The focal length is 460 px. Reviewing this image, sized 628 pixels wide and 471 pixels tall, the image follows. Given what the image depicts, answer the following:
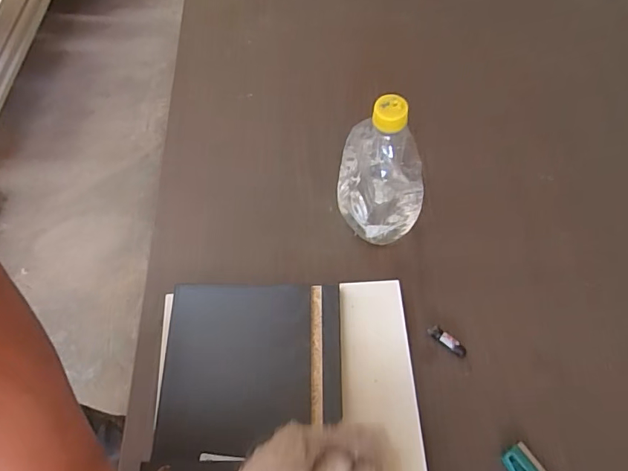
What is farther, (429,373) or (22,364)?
(429,373)

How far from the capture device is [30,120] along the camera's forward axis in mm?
1457

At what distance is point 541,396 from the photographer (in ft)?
1.60

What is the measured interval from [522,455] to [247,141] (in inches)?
19.08

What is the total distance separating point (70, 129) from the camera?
145.4 cm

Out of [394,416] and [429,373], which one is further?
[429,373]

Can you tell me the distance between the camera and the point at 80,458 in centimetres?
33.0

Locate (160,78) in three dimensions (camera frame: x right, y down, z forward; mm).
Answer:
(-491, -503, 1520)

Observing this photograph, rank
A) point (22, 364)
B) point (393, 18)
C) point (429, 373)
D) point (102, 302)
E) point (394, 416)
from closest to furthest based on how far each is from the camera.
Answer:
point (22, 364), point (394, 416), point (429, 373), point (393, 18), point (102, 302)

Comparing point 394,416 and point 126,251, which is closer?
point 394,416

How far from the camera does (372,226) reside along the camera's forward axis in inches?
20.29

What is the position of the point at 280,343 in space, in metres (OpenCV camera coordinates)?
(-0.033, 0.107, 0.457)

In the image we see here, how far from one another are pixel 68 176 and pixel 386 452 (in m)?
1.30

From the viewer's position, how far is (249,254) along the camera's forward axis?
0.58 meters

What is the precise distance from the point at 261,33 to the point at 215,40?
7.1 centimetres

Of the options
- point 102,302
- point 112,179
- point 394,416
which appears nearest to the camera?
point 394,416

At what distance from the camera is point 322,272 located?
560mm

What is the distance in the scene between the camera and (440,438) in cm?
46.6

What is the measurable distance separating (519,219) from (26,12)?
1.37 meters

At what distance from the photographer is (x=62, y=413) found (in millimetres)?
322

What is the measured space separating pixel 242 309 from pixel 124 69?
137.1cm

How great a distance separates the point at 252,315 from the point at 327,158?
0.24 m

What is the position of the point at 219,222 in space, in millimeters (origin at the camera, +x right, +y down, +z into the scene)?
(-118, -16, 583)
